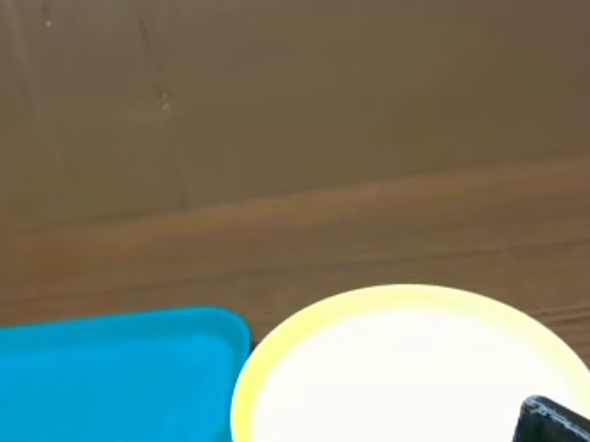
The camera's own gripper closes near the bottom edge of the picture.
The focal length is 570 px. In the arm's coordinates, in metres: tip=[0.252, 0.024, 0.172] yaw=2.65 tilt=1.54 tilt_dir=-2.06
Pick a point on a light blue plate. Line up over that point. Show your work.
Light blue plate: at (95, 393)
Going straight down, the gripper lands: below the image
Gap right in the image ≈ -0.137 m
Gap up in the image ≈ 0.225 m
Image right, in the arm's axes = (cos(yaw), sin(yaw)) = (cos(2.65), sin(2.65)) = (-0.882, 0.472)
Image up, in the arm's axes = (-sin(yaw), cos(yaw)) = (-0.472, -0.882)
Move = gap right × image right + gap up × image up = -0.137 × (-0.882, 0.472) + 0.225 × (-0.472, -0.882) = (0.015, -0.263) m
New position = tip + move = (0.252, 0.024) + (0.015, -0.263) = (0.267, -0.239) m
Length of the move = √(0.015² + (-0.263)²) = 0.263 m
Lined up to begin with (within 0.02 m)? 0.263 ≥ 0.02, so no
